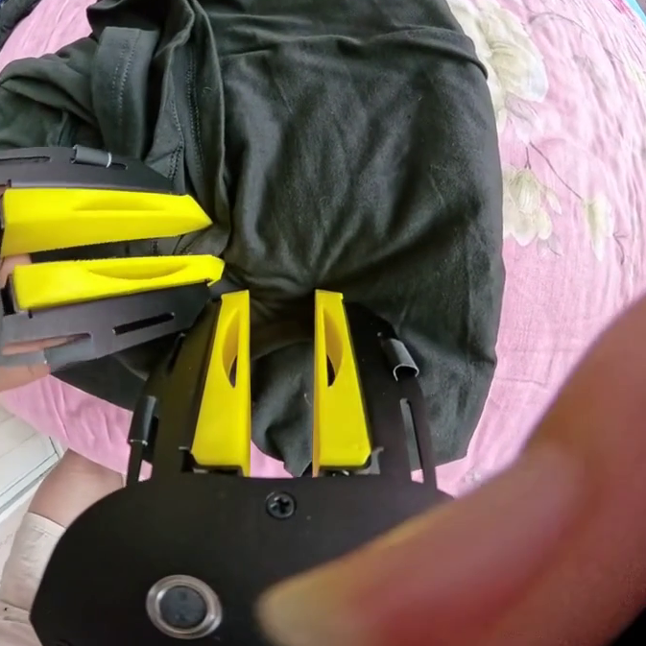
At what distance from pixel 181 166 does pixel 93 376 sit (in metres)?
0.209

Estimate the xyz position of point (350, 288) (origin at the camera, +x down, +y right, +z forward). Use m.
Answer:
(-0.022, 0.018, 0.172)

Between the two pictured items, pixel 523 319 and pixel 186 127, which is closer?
pixel 186 127

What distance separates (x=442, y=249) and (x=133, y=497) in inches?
7.14

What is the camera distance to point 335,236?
0.527ft

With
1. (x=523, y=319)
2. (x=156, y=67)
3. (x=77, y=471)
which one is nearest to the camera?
(x=156, y=67)

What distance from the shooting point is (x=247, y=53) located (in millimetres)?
128

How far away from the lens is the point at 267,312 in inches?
6.89

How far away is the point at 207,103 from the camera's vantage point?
0.128 metres

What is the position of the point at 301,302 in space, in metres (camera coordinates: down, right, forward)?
(-0.013, -0.014, 0.174)

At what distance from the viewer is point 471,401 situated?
185 millimetres

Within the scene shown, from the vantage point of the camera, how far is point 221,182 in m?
0.144

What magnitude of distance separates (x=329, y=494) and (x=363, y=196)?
0.506ft

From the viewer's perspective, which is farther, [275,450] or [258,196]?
[275,450]

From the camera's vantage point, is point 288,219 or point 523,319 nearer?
point 288,219

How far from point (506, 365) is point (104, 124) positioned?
37.8cm

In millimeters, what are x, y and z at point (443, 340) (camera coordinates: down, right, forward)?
(13, 81, 171)

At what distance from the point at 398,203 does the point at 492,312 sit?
96mm

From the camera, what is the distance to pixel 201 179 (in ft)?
0.479

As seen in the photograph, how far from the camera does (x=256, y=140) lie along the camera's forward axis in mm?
144

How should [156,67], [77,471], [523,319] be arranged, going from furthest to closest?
[77,471] → [523,319] → [156,67]

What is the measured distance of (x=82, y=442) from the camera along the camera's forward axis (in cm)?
25.3

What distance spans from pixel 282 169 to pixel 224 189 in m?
0.040
